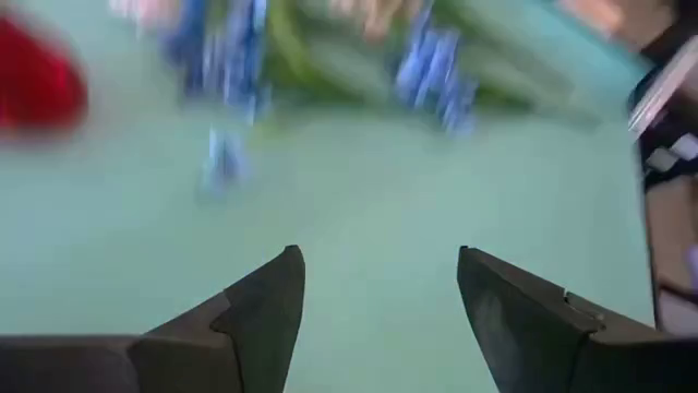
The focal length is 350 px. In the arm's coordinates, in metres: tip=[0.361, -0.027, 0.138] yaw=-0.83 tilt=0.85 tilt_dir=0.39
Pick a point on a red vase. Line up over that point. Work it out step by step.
Red vase: pixel (41, 86)
Where the gripper would land: (287, 314)
Offset right in the image ≈ -0.156 m
Offset up in the image ≈ 0.111 m
Image right, in the arm's axes = (cos(yaw), sin(yaw)) = (cos(-0.83), sin(-0.83)) = (0.675, -0.738)
Image up, in the arm's axes = (-sin(yaw), cos(yaw)) = (0.738, 0.675)
Move = offset right × image right + offset up × image up = -0.156 × (0.675, -0.738) + 0.111 × (0.738, 0.675) = (-0.023, 0.190) m
Goal = tip + move = (0.361, -0.027) + (-0.023, 0.190) = (0.338, 0.163) m
Length of the move = √((-0.023)² + 0.190²) = 0.191 m
Lined up to begin with (within 0.02 m)? 0.191 ≥ 0.02, so no
